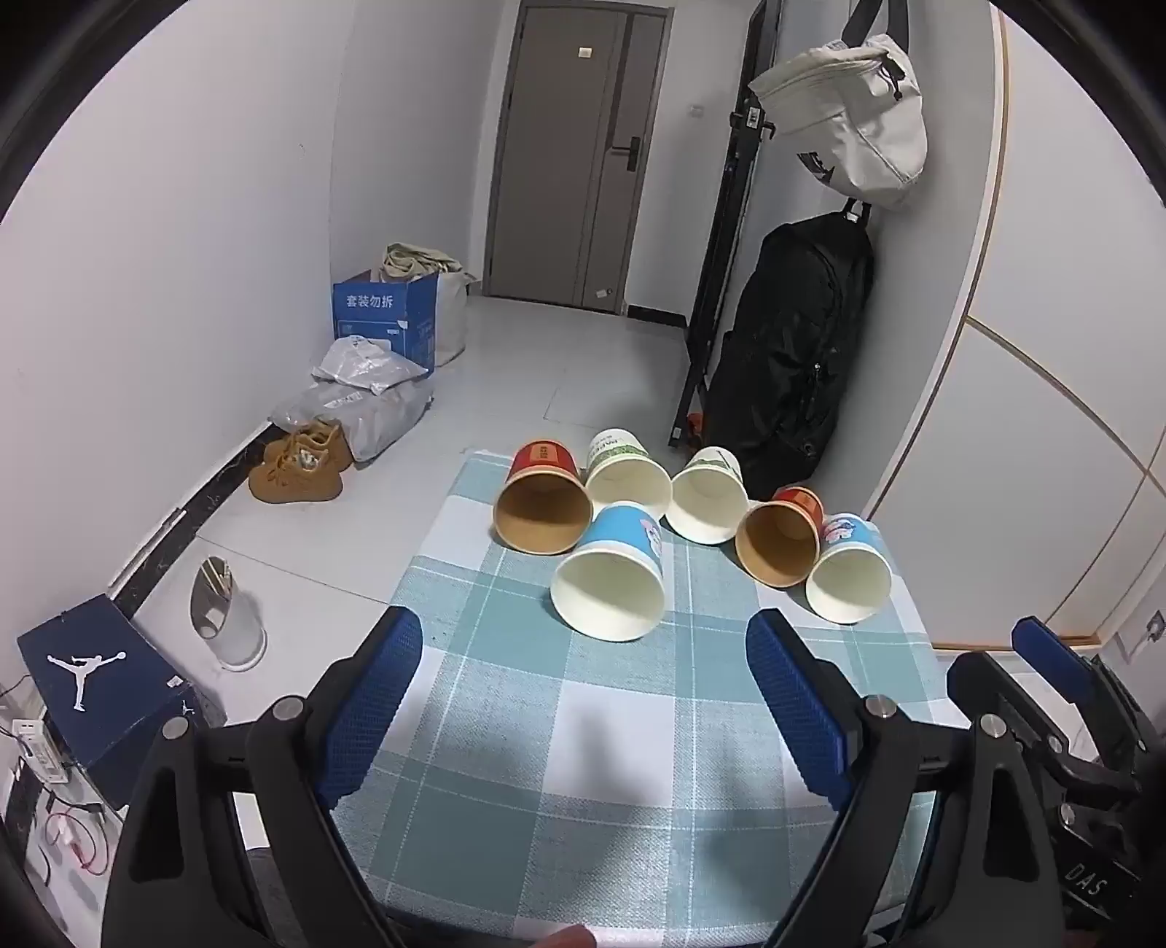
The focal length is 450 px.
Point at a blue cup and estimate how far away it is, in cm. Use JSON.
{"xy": [611, 573], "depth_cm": 27.5}
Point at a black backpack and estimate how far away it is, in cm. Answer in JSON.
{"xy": [795, 351], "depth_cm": 53.8}
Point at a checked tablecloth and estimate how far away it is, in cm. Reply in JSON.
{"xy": [584, 766], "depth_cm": 21.4}
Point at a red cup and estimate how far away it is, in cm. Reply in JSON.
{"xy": [544, 498], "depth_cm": 36.9}
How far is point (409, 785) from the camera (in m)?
0.187
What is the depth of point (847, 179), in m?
0.383
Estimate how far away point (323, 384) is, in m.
1.151
